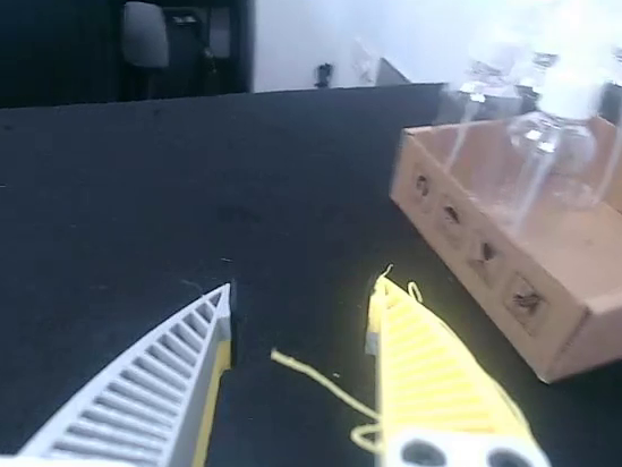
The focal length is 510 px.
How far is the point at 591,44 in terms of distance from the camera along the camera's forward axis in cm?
21.3

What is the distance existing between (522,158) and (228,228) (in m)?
0.167

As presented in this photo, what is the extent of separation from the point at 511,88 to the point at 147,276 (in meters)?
0.215

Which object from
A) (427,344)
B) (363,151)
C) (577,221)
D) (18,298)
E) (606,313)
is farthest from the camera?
(363,151)

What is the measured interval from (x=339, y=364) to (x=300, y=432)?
3.9cm

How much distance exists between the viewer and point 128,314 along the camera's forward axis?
0.837ft

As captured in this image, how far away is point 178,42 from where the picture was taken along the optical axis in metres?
0.864

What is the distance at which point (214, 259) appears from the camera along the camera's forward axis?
29.1 cm

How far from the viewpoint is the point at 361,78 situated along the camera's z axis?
1566mm

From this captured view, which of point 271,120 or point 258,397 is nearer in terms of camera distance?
point 258,397

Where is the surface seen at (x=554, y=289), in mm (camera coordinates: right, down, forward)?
(101, 23, 220)

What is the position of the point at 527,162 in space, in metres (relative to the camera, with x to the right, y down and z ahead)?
(0.105, -0.034, 0.254)

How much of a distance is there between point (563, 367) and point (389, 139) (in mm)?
227

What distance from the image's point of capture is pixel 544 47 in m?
0.268

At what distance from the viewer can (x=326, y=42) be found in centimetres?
167.1

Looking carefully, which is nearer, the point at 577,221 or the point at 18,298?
the point at 18,298

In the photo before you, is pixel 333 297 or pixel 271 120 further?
pixel 271 120

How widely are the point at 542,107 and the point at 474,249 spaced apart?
76mm

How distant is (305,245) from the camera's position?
307 millimetres

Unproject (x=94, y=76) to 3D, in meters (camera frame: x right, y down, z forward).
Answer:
(-0.283, -0.205, 0.660)

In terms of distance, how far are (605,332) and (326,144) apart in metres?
0.235

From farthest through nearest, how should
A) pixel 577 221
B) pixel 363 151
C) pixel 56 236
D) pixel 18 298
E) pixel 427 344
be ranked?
pixel 363 151 → pixel 577 221 → pixel 56 236 → pixel 18 298 → pixel 427 344

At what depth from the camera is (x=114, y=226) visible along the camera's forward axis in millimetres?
303
